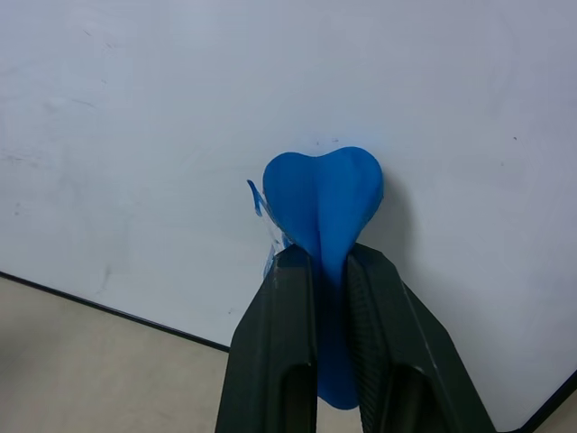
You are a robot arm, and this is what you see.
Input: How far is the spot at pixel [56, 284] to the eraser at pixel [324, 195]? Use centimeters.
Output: ~15.4cm
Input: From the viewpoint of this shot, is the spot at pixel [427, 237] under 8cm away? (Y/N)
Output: N
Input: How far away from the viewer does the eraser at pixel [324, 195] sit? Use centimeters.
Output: That's 9.1cm.
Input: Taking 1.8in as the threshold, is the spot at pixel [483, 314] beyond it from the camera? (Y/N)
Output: Y
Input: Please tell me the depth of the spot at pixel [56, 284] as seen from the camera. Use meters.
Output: Estimated at 0.175m.
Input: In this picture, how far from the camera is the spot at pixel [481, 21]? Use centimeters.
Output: Around 7.3cm.
